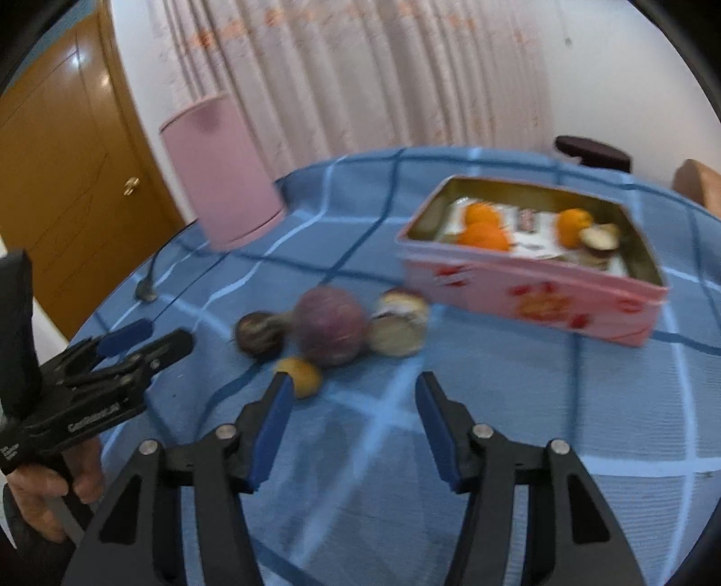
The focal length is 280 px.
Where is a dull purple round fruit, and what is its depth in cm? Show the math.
Position in the image: (329, 320)
Endpoints: (329, 286), (329, 366)
Apparent size = 366 - 286 = 80 px
True size ≈ 4.5 cm
Distance from the camera = focal length · true size / apparent size = 280 · 4.5 / 80 = 15.8 cm
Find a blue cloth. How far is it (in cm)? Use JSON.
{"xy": [354, 503], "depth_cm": 10.9}
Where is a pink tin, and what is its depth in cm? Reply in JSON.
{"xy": [557, 294], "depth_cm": 13.3}
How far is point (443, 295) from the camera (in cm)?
18.7
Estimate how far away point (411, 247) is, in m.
0.176
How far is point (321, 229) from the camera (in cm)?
33.6
